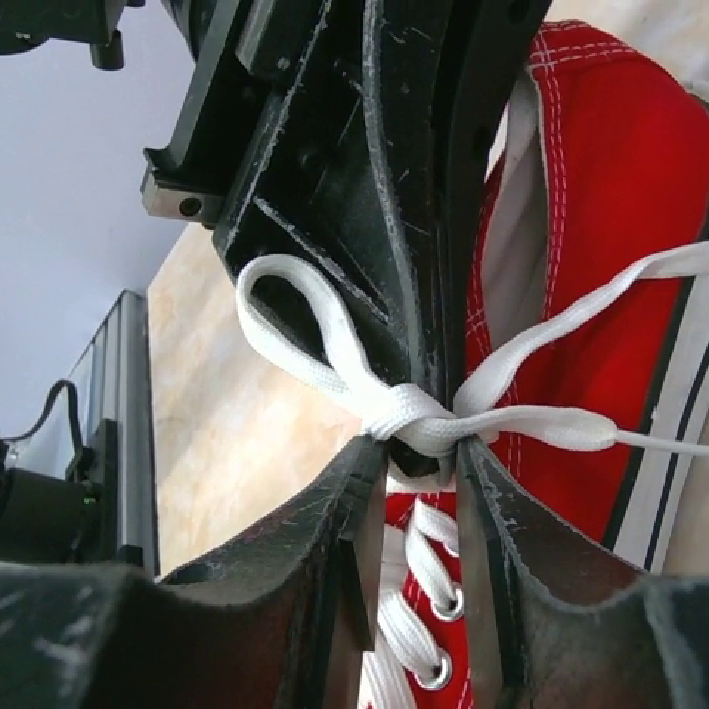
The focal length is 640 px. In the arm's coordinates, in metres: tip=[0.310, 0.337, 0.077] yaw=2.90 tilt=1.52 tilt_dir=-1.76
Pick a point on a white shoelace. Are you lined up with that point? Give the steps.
White shoelace: at (399, 412)
Where the gripper would land if lowered straight down: (415, 446)
Offset right in the picture ≈ 0.011 m (as if seen from straight overhead; perspective puts the point's pixel left of the landing spot)
Offset up in the picture ≈ -0.002 m
Picture right, in the arm's axes = (cos(yaw), sin(yaw)) = (cos(2.90), sin(2.90)) = (-0.971, 0.239)
Picture up, in the arm's axes = (-sin(yaw), cos(yaw)) = (-0.239, -0.971)
Move = offset right × picture right + offset up × picture up = 0.011 × (-0.971, 0.239) + (-0.002) × (-0.239, -0.971) = (-0.010, 0.005) m
Target = tip + move = (0.310, 0.337) + (-0.010, 0.005) = (0.300, 0.342) m
Distance to move = √((-0.010)² + 0.005²) = 0.011 m
Lined up (within 0.02 m)? 0.011 < 0.02, so yes
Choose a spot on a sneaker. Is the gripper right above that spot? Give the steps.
Sneaker: at (629, 177)
Where the gripper would land if lowered straight down: (415, 446)
Offset right in the picture ≈ 0.059 m
Offset up in the picture ≈ 0.060 m
Picture right, in the arm's axes = (cos(yaw), sin(yaw)) = (cos(2.90), sin(2.90)) = (-0.971, 0.239)
Picture up, in the arm's axes = (-sin(yaw), cos(yaw)) = (-0.239, -0.971)
Move = offset right × picture right + offset up × picture up = 0.059 × (-0.971, 0.239) + 0.060 × (-0.239, -0.971) = (-0.072, -0.044) m
Target = tip + move = (0.310, 0.337) + (-0.072, -0.044) = (0.238, 0.293) m
Distance to move = √((-0.072)² + (-0.044)²) = 0.084 m
Lined up (within 0.02 m)? 0.084 ≥ 0.02, so no
